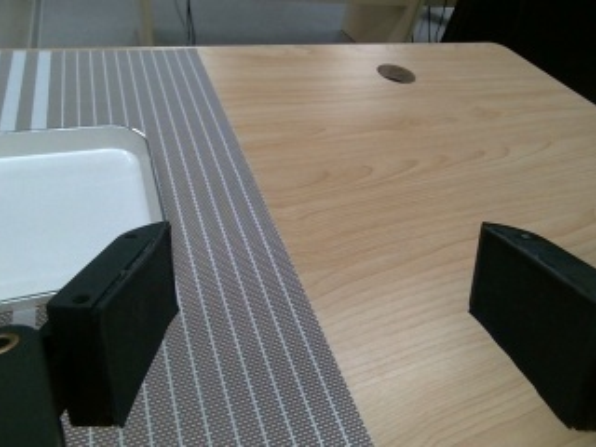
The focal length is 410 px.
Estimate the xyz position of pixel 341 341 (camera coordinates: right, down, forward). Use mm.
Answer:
(26, 69, 238)

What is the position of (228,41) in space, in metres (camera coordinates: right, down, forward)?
(-0.342, -0.890, 1.969)

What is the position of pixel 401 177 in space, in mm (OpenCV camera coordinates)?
(91, -40, 357)

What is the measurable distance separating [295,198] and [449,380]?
16.4 cm

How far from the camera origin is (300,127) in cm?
38.5

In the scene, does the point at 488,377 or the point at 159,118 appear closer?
the point at 488,377

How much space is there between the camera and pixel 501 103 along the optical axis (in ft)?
1.62

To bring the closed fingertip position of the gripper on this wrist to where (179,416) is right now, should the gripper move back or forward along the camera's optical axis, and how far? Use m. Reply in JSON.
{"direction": "forward", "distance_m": 0.080}

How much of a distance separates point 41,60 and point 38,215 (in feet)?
0.72

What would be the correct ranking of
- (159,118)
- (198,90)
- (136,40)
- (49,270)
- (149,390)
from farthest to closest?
1. (136,40)
2. (198,90)
3. (159,118)
4. (49,270)
5. (149,390)

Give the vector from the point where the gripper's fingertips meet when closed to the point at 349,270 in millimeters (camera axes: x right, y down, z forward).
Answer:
(28, 25, 161)

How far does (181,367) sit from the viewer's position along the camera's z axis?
0.690 ft

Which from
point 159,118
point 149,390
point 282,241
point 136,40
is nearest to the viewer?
point 149,390

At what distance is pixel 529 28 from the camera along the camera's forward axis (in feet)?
4.06

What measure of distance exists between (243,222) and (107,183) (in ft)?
0.34

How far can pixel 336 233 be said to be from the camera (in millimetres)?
298

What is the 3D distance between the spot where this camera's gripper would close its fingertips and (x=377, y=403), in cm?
14.0

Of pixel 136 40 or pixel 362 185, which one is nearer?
pixel 362 185

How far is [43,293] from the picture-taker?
211 millimetres

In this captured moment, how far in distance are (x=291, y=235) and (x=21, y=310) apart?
6.60 inches

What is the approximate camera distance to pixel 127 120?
1.143 ft

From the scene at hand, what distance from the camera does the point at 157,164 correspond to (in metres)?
0.32

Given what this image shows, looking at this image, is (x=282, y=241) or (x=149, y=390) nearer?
(x=149, y=390)

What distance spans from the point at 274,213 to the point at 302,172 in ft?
0.18

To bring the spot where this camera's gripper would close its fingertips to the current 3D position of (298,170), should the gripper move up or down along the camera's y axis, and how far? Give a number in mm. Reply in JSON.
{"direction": "up", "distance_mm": 52}

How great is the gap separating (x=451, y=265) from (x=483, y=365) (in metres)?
0.07

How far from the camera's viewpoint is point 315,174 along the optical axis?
0.34 metres
